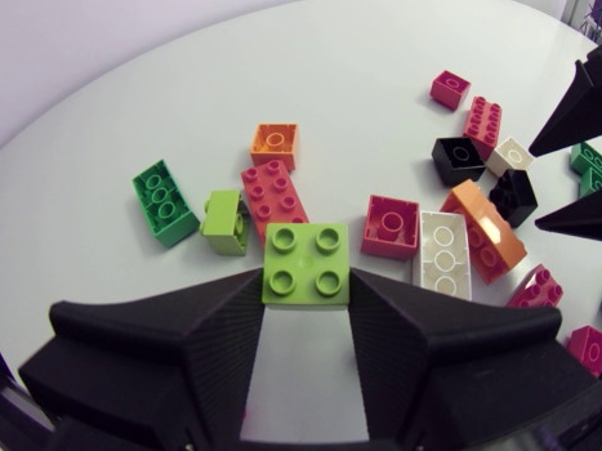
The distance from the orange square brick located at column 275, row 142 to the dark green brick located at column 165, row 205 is 94 mm.
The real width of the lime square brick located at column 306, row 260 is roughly 31 mm.
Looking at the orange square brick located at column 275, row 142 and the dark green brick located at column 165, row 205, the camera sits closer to the dark green brick.
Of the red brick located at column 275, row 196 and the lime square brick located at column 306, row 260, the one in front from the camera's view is the lime square brick.
